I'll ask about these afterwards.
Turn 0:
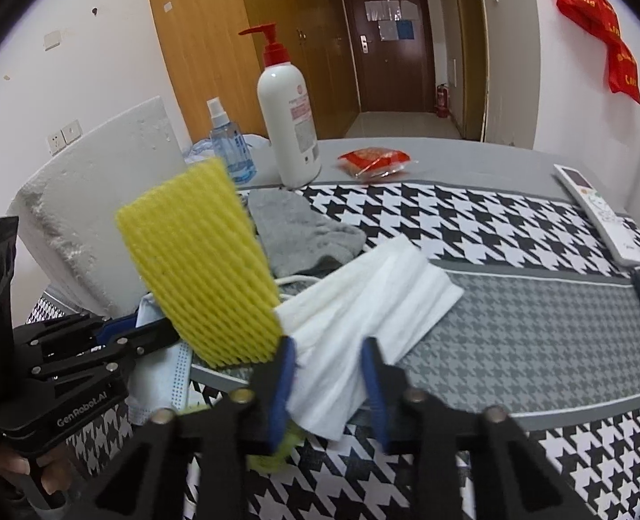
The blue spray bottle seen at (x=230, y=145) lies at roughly 33.1 cm from the camera.
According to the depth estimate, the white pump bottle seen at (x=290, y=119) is 25.9 cm from the camera.
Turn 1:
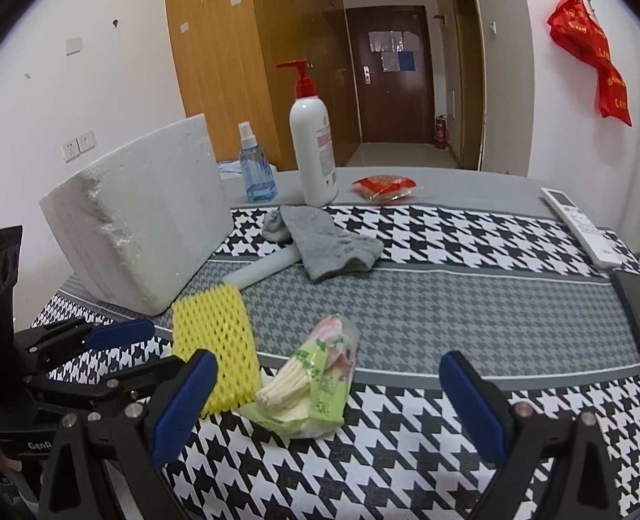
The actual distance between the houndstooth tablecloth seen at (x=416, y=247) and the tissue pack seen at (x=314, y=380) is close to 18.2 cm.
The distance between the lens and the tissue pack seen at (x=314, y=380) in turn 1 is 13.0 cm.
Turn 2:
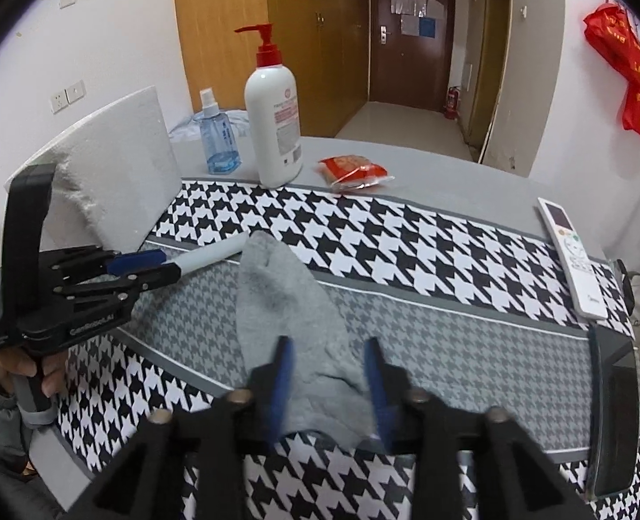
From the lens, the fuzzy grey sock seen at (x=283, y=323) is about 19.2 cm away.
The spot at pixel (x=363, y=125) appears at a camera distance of 251.3 cm.
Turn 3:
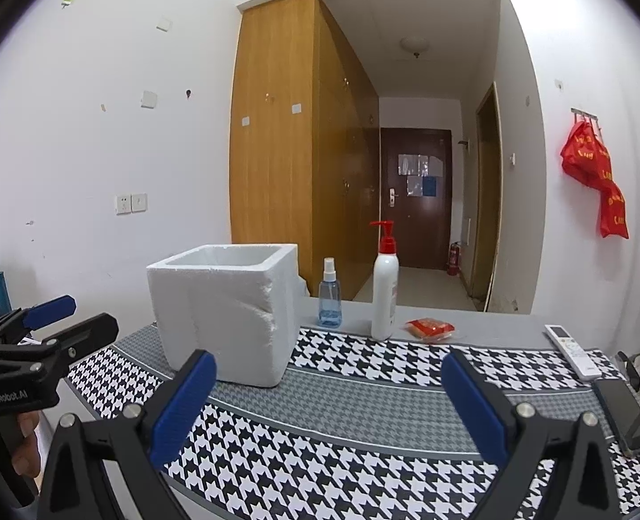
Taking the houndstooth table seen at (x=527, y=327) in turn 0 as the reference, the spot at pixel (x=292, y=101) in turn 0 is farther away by 11.7 cm.
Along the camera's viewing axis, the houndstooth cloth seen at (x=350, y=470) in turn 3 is 19.7 cm out.
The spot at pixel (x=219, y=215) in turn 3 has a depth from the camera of 164.0 cm.
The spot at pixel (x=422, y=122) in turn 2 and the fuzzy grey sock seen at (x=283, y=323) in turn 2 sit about 314.1 cm from each other.
